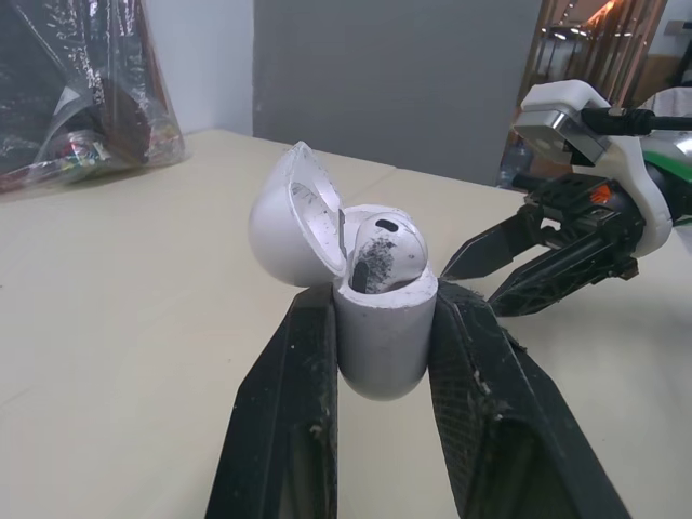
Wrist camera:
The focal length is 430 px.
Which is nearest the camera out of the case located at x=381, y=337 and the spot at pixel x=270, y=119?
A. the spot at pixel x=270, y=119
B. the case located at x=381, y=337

B

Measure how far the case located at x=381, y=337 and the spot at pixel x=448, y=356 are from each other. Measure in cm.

1.2 cm

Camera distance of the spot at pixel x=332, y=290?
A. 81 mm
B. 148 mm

A

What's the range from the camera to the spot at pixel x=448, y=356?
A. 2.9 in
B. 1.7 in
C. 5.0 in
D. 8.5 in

A

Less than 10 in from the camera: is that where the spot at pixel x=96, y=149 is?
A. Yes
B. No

B

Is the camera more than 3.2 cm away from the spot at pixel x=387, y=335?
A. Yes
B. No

A

